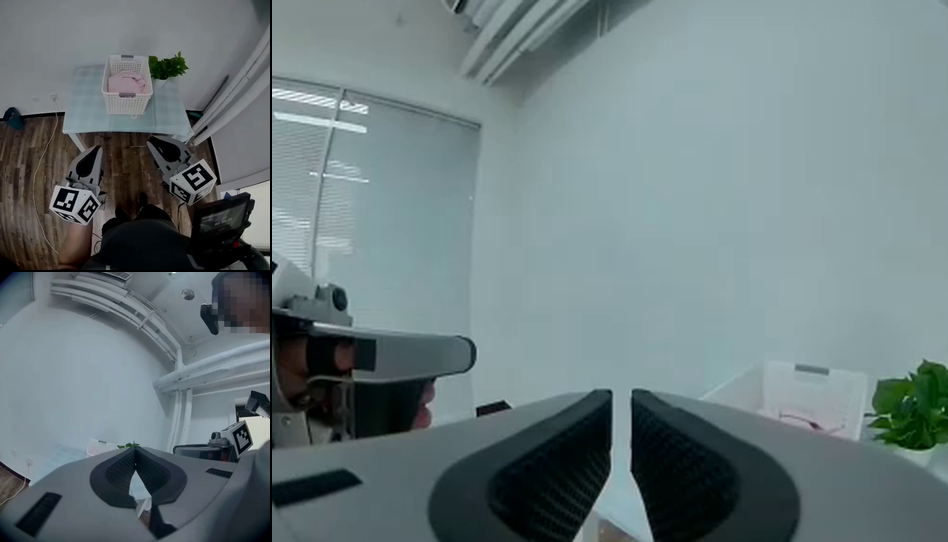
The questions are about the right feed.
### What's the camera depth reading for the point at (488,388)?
2.15m

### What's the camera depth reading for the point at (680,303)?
1.08m

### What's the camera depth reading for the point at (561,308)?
1.64m

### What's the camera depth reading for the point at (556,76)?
1.77m

